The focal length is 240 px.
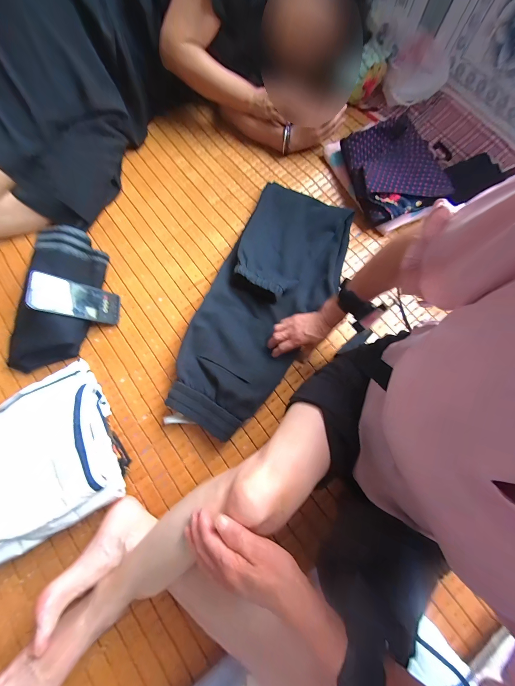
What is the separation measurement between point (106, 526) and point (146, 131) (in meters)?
1.017

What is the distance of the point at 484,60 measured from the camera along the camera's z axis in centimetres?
63.4

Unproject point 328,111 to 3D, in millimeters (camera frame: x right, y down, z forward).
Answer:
(298, -969, 1012)

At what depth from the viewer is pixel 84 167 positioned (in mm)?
609

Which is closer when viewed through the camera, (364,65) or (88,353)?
(88,353)

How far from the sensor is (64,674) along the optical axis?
1.121 feet

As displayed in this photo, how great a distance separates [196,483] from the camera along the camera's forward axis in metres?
0.500

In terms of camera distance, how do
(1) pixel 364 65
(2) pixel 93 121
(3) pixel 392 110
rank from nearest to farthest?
(2) pixel 93 121, (1) pixel 364 65, (3) pixel 392 110

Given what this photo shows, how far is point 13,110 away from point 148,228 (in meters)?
0.331

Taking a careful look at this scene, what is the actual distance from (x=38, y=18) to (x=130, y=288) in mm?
536

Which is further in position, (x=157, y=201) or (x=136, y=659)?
(x=157, y=201)

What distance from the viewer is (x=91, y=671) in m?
0.426

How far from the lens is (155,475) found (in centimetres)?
50.4

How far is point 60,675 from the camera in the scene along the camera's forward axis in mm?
340

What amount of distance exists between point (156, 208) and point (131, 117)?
259 millimetres

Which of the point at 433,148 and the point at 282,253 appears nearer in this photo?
the point at 282,253

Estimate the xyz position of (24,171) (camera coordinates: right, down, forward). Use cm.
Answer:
(-52.5, -38.8, 54.7)

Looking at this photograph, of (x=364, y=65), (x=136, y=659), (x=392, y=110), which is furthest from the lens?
(x=392, y=110)

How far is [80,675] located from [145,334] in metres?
0.624

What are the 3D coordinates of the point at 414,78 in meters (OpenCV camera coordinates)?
(0.461, -0.779, 0.713)

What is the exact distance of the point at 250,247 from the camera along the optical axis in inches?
23.80

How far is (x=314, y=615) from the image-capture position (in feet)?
0.775

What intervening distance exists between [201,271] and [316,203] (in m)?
0.363
